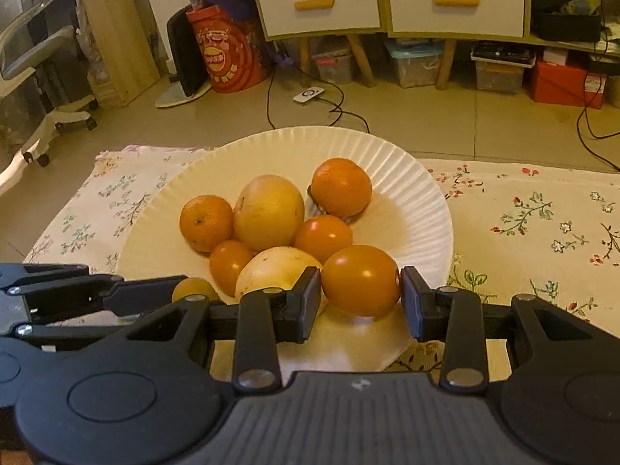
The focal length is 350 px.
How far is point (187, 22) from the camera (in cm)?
105.7
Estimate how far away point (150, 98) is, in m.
1.378
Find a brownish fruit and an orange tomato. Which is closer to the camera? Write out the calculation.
Brownish fruit: pixel (206, 221), depth ≈ 20.3 cm
Orange tomato: pixel (358, 278), depth ≈ 13.5 cm
Depths: 13.5 < 20.3
Answer: orange tomato
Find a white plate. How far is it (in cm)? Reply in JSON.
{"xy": [406, 218], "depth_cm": 20.3}
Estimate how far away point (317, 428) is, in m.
0.043
